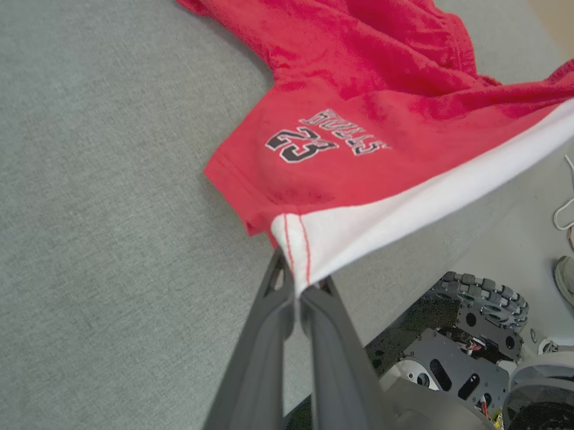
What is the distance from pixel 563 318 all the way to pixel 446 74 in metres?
0.965

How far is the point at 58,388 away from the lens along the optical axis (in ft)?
0.530

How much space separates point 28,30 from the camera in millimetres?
186

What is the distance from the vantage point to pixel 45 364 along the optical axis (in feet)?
0.525

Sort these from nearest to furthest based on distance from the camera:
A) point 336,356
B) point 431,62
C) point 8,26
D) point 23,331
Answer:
point 336,356 → point 23,331 → point 8,26 → point 431,62

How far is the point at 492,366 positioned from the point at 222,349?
557 mm

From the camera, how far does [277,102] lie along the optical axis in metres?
0.215

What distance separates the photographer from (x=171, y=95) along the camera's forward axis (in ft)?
0.680

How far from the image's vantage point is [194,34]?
8.85 inches

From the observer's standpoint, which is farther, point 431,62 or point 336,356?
point 431,62

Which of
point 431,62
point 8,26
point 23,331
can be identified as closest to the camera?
point 23,331

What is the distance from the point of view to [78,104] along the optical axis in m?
0.185

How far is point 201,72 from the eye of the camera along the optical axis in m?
0.219

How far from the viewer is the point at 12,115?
17.2cm

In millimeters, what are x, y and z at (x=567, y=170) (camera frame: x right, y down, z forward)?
(956, -152, 972)

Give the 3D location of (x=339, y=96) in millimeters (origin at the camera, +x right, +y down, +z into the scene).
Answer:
(42, -96, 235)

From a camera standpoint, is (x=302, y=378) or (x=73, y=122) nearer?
(x=73, y=122)

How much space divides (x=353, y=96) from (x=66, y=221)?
221mm

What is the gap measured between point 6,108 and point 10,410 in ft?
0.566

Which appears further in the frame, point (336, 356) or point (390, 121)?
point (390, 121)

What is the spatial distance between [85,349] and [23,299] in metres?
0.043

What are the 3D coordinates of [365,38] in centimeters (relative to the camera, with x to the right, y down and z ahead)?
(6.6, -15.1, 24.6)

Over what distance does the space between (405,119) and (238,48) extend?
14.3 centimetres
